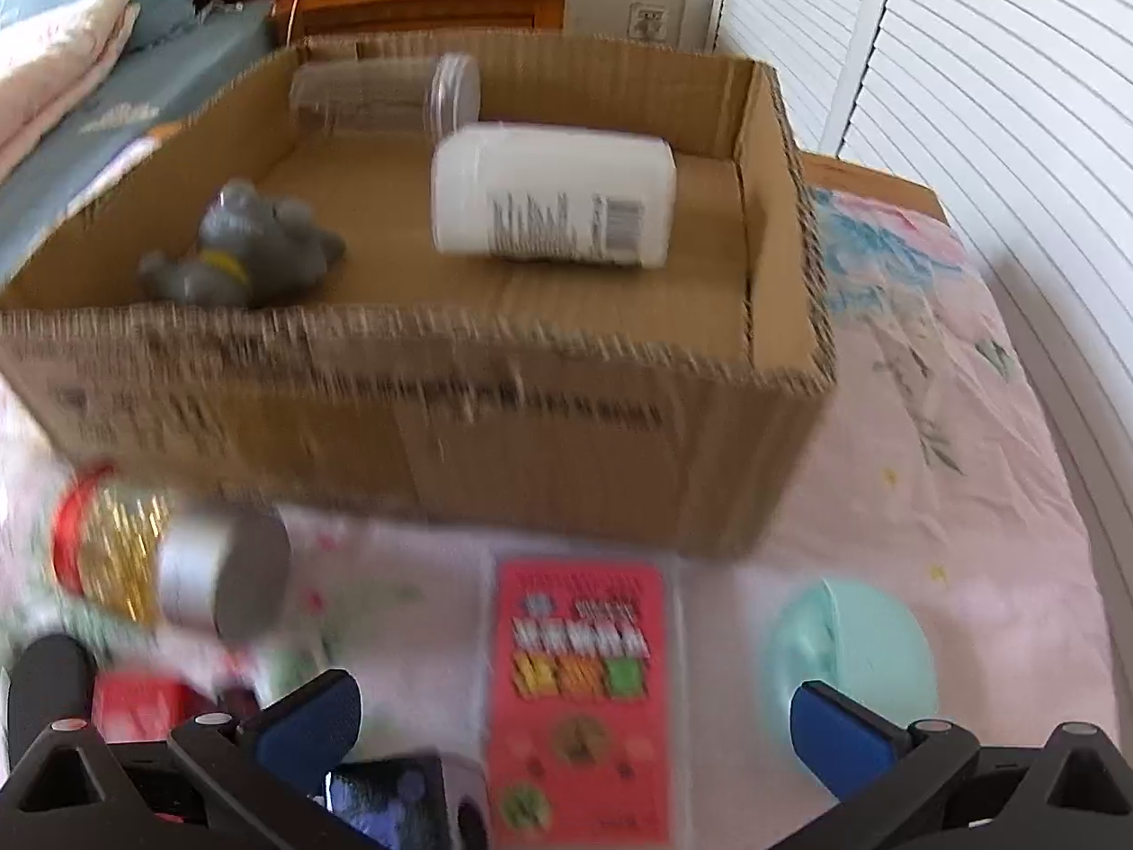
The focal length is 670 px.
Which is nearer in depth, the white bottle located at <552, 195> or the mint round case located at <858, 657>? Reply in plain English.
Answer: Of the white bottle located at <552, 195> and the mint round case located at <858, 657>, the lower depth value goes to the mint round case.
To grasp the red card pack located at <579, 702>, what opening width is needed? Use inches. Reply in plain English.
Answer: The red card pack located at <579, 702> is approximately 1.8 in in width.
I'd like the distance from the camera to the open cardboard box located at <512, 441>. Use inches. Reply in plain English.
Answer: The photo places the open cardboard box located at <512, 441> at a depth of 6.2 in.
